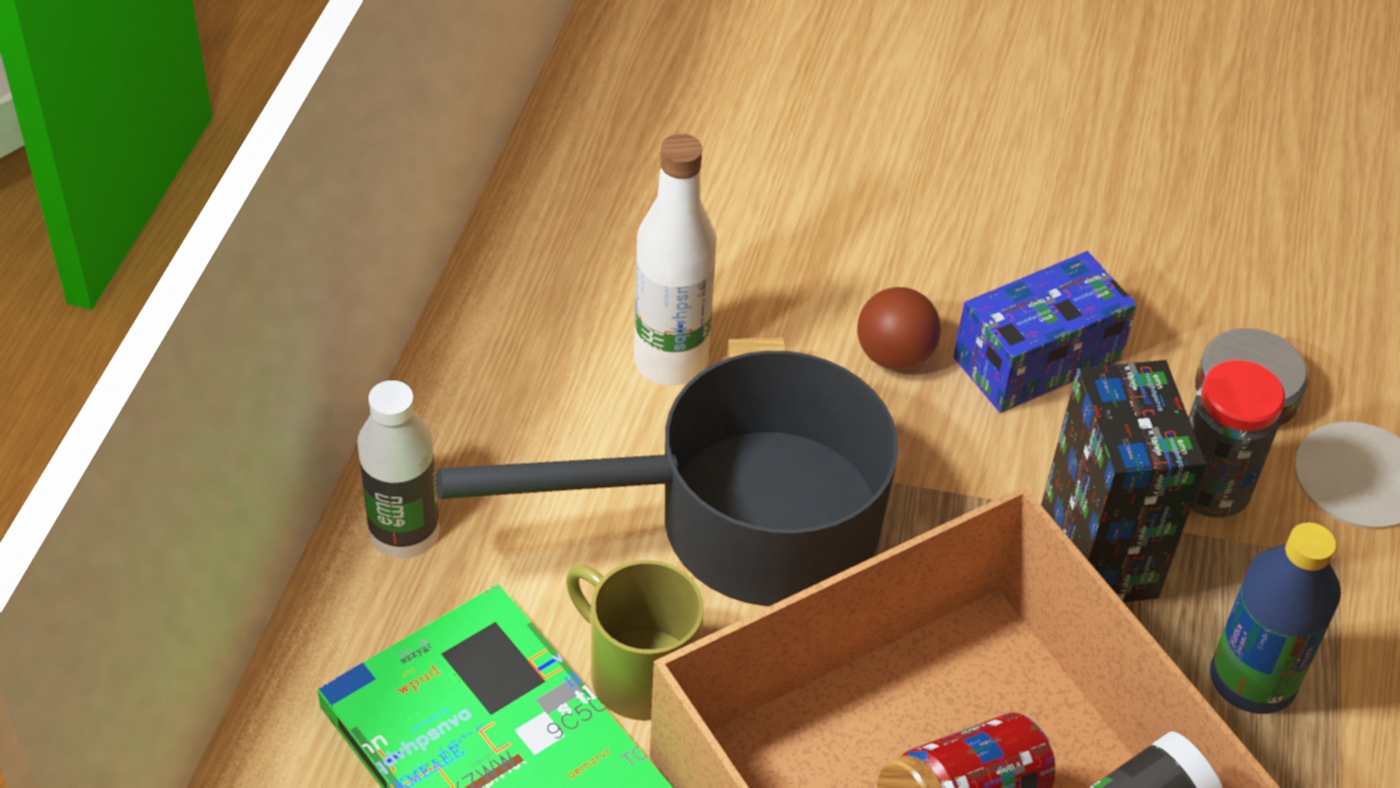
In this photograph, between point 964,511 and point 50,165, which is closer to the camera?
point 964,511

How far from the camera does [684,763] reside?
1463 millimetres

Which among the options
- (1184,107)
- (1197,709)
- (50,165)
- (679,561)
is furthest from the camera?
(50,165)

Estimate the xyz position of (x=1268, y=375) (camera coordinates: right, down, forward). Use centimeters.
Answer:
(41.9, -1.4, 162.0)

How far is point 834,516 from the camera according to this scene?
1665mm

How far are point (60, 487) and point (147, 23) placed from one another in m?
1.90

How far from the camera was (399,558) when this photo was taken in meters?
1.63

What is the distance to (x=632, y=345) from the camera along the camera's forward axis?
1773 millimetres

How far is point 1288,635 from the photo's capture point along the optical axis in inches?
58.92

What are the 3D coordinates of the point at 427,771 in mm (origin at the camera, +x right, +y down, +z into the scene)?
(-184, 255, 1487)

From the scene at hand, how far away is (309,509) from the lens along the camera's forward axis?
1.62 meters

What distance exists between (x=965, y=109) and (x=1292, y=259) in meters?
0.32

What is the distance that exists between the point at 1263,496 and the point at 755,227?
476 mm

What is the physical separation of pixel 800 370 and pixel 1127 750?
0.37m

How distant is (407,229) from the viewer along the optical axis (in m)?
1.69

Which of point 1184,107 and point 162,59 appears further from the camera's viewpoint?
point 162,59

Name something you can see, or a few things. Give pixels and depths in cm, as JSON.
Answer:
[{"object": "pot", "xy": [750, 469], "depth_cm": 169.1}, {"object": "mug", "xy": [637, 621], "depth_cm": 158.4}]

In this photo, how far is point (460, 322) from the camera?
178.0 cm
